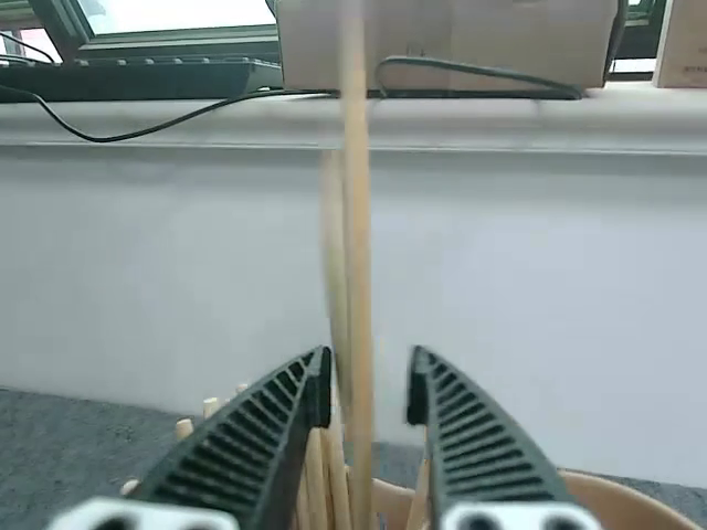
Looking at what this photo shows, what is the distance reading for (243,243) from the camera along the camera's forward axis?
39.0 centimetres

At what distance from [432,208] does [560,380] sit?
0.506 ft

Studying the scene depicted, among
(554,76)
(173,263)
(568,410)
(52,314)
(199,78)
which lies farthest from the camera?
(52,314)

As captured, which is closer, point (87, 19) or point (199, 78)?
point (199, 78)

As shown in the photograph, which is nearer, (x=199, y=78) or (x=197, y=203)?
(x=199, y=78)

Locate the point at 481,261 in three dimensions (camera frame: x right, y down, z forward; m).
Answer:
(0.079, -0.003, 0.343)

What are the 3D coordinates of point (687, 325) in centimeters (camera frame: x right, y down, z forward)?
(20.6, 3.8, 32.1)

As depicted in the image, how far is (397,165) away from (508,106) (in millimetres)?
86

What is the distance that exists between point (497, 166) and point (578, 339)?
0.133 meters

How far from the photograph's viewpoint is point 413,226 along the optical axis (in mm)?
348

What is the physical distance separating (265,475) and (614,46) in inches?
10.31

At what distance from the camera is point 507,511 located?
7.2 centimetres

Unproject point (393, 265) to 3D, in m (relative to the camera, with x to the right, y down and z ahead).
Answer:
(0.020, 0.000, 0.362)

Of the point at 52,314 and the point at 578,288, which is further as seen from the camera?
the point at 52,314

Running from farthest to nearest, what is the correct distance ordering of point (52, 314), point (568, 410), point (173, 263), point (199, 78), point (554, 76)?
point (52, 314) > point (173, 263) > point (568, 410) > point (199, 78) > point (554, 76)

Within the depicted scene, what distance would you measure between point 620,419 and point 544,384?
57mm

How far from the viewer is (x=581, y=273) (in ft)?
1.076

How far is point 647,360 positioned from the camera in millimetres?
336

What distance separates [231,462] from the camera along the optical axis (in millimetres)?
87

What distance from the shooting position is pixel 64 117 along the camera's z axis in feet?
1.100

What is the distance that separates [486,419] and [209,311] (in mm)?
358

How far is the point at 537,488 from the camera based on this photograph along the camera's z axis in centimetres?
8.2

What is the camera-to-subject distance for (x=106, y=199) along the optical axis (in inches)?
16.02
